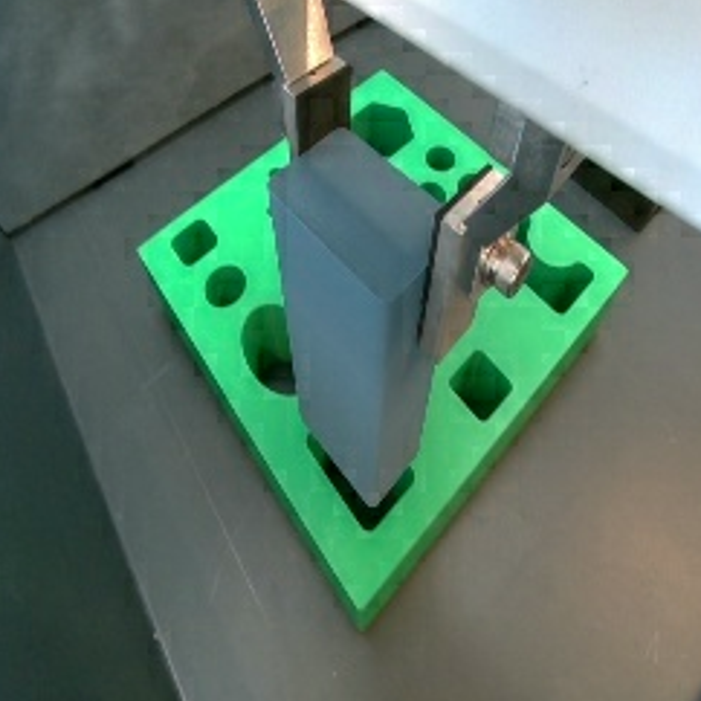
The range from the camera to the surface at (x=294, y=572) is 26.2 centimetres.
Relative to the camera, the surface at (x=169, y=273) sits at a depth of 29.6 centimetres.
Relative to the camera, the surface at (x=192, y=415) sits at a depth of 30.7 centimetres.
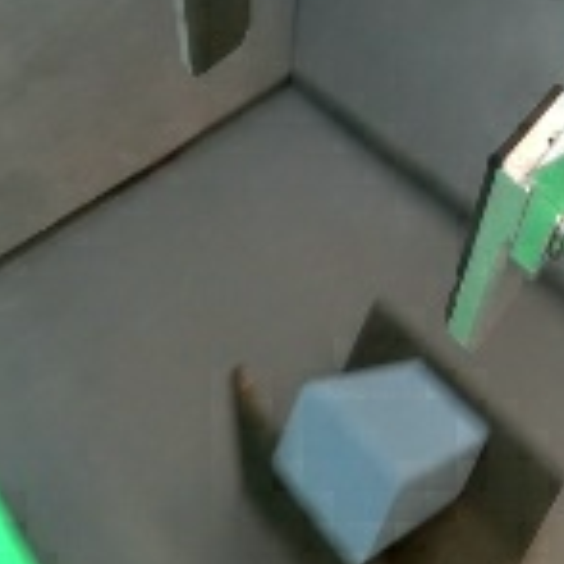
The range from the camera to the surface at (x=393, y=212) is 43.9 centimetres.
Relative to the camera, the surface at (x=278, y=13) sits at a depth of 51.9 centimetres.
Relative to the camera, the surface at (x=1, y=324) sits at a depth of 38.3 centimetres.
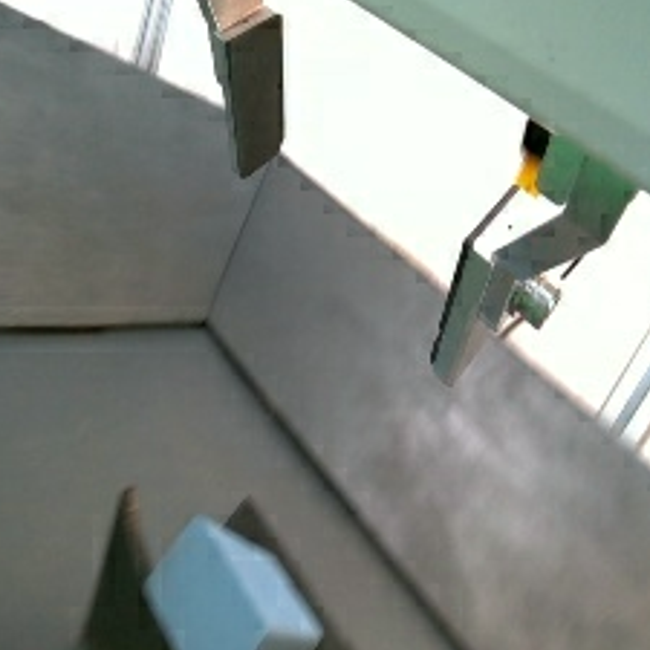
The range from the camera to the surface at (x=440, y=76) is 61.3 centimetres.
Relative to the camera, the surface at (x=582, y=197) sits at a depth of 8.8 centimetres.
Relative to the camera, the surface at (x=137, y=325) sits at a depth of 44.0 centimetres.
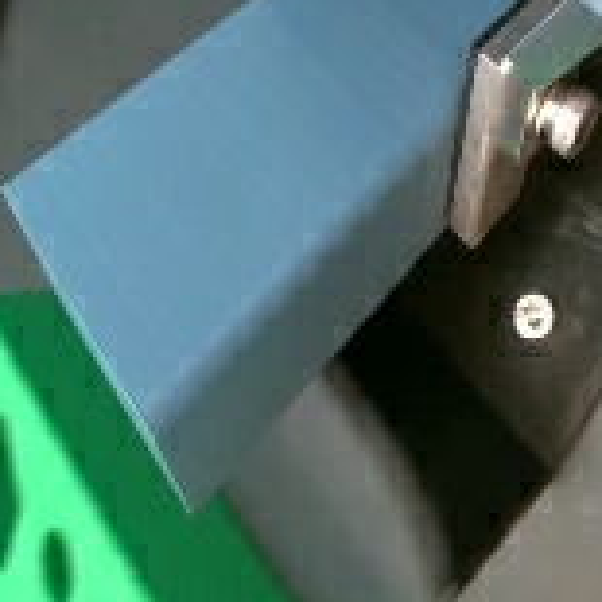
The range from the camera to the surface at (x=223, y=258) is 11.0 centimetres.
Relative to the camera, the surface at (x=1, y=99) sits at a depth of 34.8 centimetres.
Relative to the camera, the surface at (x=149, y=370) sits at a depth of 10.2 centimetres.
